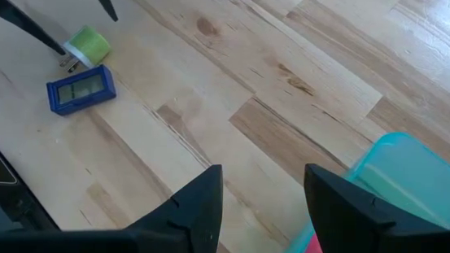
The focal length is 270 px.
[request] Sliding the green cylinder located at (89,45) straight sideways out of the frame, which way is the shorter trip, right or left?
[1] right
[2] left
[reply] [2]
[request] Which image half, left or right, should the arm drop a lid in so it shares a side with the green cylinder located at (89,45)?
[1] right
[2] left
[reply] [2]
